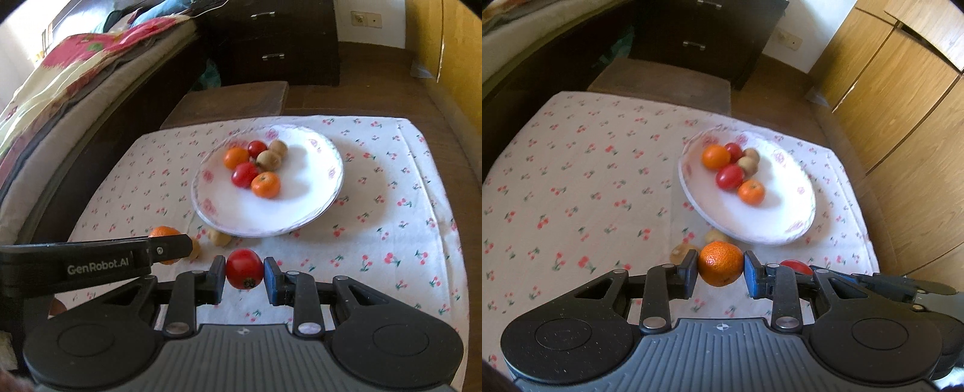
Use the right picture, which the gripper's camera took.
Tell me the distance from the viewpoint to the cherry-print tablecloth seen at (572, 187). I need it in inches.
Somewhere near 8.6 in.

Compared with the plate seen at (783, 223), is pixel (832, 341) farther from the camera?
no

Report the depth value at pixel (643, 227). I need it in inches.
Estimated at 9.0 in.

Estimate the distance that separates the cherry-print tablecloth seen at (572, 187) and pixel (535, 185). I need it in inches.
Just about 2.0 in.

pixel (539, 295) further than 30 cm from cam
no

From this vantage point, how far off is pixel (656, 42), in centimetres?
It's roughly 72.5 cm from the lens.

